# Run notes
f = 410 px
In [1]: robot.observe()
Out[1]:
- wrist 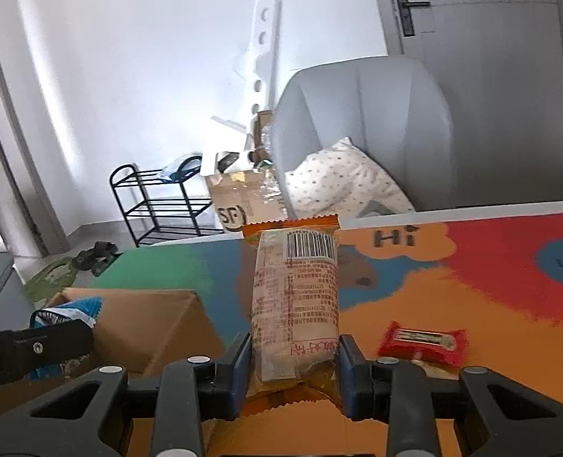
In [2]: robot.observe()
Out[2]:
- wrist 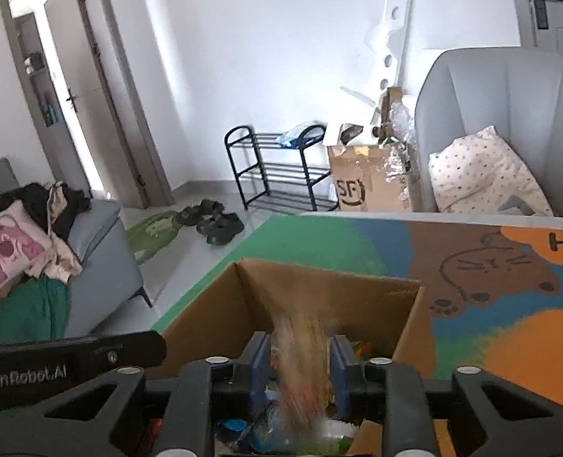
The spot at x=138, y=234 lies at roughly 267 cm from the camera.
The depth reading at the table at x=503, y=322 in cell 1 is 32 cm.
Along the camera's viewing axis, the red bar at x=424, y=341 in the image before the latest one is 30 cm out.
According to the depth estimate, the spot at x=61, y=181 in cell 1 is 272 cm from the camera.
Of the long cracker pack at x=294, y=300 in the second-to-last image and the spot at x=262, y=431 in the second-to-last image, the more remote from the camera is the spot at x=262, y=431 in the second-to-last image.
